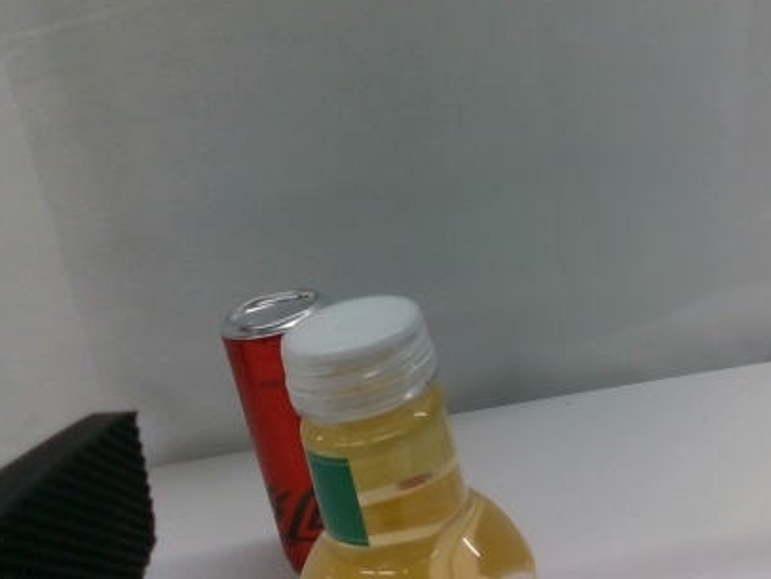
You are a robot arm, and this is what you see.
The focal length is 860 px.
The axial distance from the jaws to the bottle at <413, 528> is 0.080 meters.
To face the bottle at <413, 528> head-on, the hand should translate 0.021 meters to the left and 0.073 meters down.
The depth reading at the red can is 0.431 meters.
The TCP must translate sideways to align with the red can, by 0.115 meters to the left.
